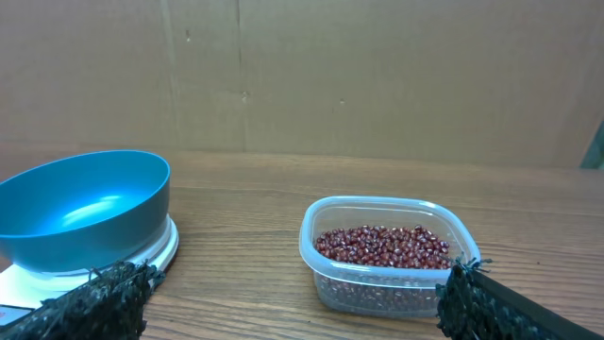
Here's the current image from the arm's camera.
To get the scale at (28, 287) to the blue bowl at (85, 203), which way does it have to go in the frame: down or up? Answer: up
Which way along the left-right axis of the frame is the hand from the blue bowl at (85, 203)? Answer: right
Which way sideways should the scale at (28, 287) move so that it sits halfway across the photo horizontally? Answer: right
